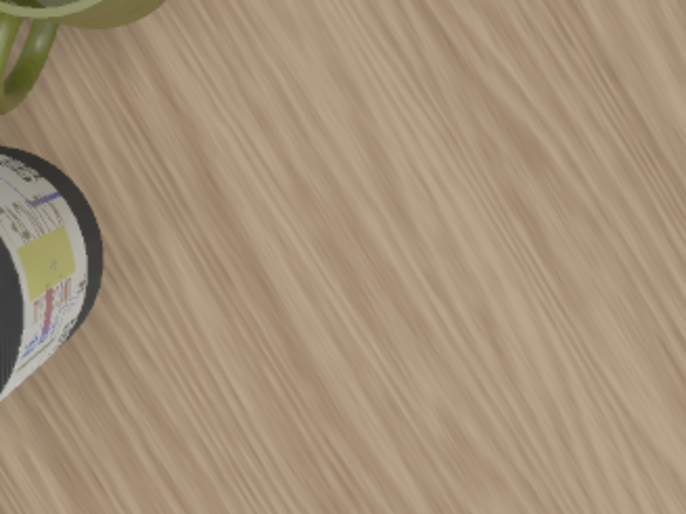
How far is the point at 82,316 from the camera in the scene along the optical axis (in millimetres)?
611

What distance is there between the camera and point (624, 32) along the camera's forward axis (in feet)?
2.03

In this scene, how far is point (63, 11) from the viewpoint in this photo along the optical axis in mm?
506

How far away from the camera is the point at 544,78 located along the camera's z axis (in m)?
0.62

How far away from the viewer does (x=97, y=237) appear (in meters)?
0.62

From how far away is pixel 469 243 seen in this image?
0.63 m

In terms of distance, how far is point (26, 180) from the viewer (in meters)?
0.56

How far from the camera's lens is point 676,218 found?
627 millimetres
